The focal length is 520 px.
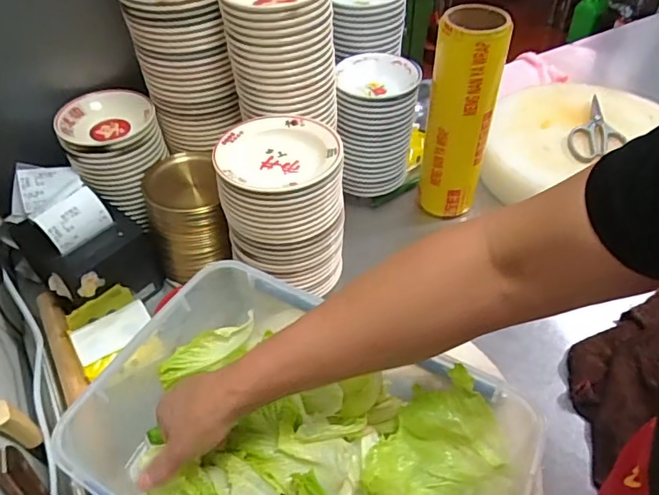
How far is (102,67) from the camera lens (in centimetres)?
82.4

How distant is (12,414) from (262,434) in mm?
256

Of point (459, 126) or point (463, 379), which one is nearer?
point (463, 379)

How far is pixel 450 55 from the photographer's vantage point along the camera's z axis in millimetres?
648

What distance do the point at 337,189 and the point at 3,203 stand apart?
1.709 feet

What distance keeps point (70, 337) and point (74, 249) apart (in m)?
0.109

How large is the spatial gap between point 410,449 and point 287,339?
16.3cm

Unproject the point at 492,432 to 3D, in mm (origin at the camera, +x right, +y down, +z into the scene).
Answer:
(142, 161, 450)

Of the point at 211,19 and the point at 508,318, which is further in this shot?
the point at 211,19

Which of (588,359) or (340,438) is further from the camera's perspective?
(588,359)

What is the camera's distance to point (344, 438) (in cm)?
45.6

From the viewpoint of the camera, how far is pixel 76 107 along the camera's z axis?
0.710 meters

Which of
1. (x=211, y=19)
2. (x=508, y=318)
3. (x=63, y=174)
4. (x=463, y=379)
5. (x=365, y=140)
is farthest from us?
(x=365, y=140)

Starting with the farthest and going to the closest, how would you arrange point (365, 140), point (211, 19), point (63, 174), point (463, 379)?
point (365, 140) > point (63, 174) > point (211, 19) > point (463, 379)

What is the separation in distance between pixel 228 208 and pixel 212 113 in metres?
0.185

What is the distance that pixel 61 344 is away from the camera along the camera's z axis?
2.162 ft

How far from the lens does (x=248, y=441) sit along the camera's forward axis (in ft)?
1.527

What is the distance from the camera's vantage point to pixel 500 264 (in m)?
0.340

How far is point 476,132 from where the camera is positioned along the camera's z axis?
2.356 feet

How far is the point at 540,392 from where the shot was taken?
62.1 centimetres

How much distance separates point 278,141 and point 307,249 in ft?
0.448

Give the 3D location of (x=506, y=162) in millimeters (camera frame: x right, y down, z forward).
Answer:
(281, -134, 820)

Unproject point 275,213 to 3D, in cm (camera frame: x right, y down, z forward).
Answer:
(-6.1, -3.8, 57.9)
